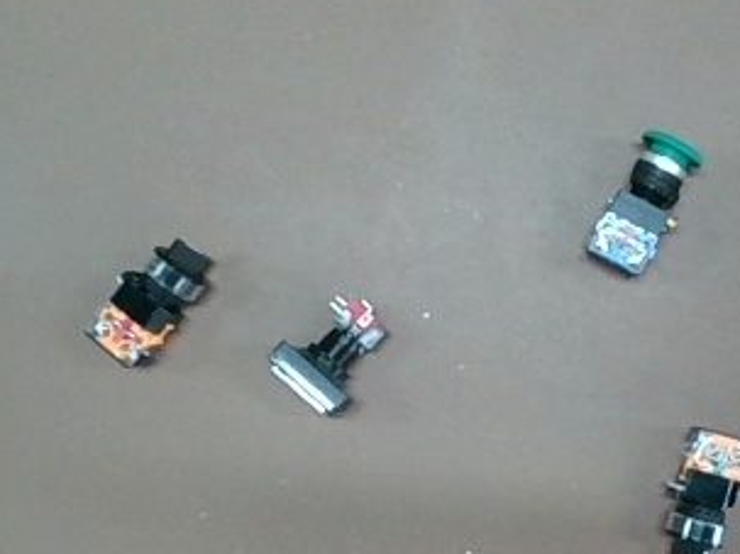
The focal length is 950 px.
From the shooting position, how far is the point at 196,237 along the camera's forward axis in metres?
0.587

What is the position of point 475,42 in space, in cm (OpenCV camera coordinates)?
(6.3, -13.6, 57.2)

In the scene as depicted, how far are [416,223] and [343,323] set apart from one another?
0.244 feet

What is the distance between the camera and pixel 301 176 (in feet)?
1.905

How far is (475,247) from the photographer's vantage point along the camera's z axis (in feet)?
1.846

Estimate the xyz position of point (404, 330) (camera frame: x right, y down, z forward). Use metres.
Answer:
(0.021, 0.033, 0.565)

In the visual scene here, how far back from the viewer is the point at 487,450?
553 mm

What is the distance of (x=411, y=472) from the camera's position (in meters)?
0.558

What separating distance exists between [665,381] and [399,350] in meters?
0.159

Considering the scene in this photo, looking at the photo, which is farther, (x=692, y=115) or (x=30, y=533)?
(x=30, y=533)

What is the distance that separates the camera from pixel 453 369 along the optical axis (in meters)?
0.559

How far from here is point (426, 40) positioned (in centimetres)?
57.6

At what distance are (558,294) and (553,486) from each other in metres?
0.115

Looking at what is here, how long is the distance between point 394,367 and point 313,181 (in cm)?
11.9

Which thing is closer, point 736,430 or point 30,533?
point 736,430

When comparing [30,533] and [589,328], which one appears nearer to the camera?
[589,328]

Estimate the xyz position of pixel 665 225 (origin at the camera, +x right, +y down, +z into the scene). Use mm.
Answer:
(167, -29, 526)

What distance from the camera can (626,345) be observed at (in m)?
0.545

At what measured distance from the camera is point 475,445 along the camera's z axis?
1.817ft

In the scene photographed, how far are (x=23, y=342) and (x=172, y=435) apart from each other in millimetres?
106

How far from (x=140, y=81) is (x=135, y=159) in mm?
46
